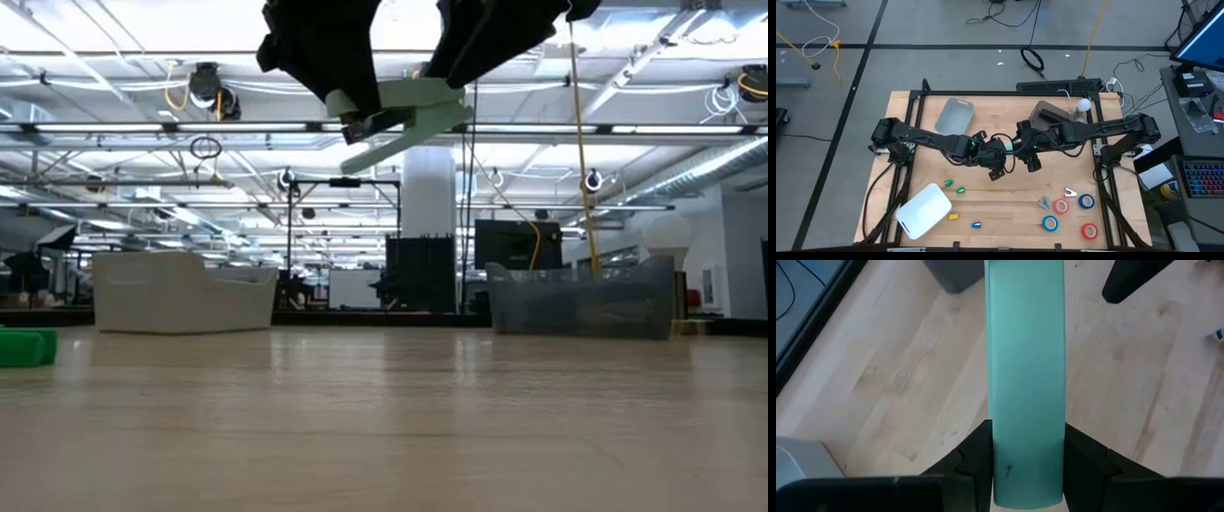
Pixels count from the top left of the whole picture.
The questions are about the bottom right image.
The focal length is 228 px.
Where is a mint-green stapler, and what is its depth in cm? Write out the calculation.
Pixel: (1025, 365)
Edges: (988, 385), (1064, 384)
Size in pixels = sqrt((1064 - 988)^2 + (385 - 384)^2) = 76 px
Real size ≈ 2.8 cm
Depth = focal length * real size / size in pixels = 228 * 2.8 / 76 = 8.4 cm
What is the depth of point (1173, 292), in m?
0.291
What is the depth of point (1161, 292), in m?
0.293
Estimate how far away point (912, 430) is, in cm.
29.9
